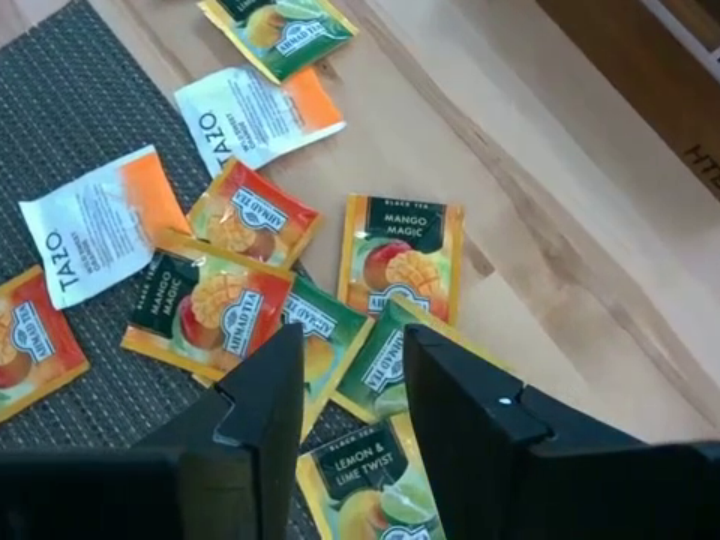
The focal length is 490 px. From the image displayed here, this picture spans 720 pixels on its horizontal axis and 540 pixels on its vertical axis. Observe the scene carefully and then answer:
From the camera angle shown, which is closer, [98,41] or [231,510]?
[231,510]

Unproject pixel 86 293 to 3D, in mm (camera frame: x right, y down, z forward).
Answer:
(-145, 12, 245)

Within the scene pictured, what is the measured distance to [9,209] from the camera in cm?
25.4

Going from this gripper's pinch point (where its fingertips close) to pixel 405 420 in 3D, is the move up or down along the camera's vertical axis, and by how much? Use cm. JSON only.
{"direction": "down", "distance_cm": 5.8}

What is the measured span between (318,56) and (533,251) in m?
0.166

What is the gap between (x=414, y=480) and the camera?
0.802 feet

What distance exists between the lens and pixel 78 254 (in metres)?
0.249

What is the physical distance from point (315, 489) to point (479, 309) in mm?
126

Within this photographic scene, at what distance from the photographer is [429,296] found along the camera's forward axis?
0.866ft

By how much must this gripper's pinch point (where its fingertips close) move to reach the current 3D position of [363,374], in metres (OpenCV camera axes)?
(0.001, 0.035, 0.140)

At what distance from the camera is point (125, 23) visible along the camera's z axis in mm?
282

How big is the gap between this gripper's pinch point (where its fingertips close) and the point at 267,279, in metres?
0.146

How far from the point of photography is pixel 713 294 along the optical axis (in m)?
0.285

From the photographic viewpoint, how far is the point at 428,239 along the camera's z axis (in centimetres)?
27.0

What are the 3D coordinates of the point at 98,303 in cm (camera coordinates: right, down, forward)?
(-14.0, 1.8, 24.9)

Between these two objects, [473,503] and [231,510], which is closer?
[231,510]

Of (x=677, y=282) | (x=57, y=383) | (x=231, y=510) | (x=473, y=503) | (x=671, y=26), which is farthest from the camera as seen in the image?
(x=677, y=282)

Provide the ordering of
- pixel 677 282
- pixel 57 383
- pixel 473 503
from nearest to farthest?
pixel 473 503 → pixel 57 383 → pixel 677 282

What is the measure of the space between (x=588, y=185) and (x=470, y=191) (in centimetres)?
6.9

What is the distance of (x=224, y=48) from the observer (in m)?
0.285

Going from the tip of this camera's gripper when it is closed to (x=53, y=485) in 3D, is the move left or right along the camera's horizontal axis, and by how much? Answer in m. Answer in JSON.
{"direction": "left", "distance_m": 0.021}

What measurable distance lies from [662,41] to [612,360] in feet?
0.558

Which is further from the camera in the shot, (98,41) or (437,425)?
(98,41)

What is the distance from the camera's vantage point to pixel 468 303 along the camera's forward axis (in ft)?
0.886

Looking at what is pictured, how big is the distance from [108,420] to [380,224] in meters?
0.175

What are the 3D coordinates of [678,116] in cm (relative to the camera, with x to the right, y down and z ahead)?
(17.6, -8.5, 28.5)

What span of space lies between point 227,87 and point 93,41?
3.49 inches
